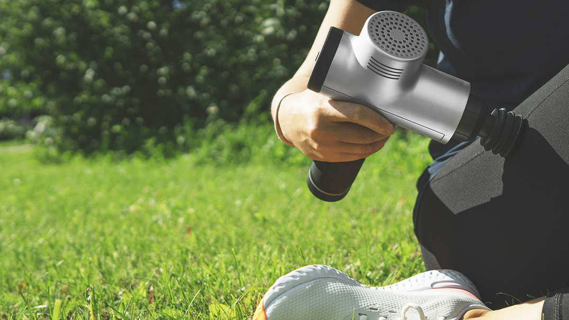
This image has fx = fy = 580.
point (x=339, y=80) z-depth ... 54.3 centimeters.
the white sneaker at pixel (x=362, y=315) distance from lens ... 56.0 centimeters.
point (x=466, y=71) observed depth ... 70.8 centimeters.
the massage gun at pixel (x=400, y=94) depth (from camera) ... 54.4 centimeters.
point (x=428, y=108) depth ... 54.8 centimeters.
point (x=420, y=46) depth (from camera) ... 53.3 centimeters.
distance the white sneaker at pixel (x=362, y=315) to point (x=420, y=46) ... 25.9 centimeters.
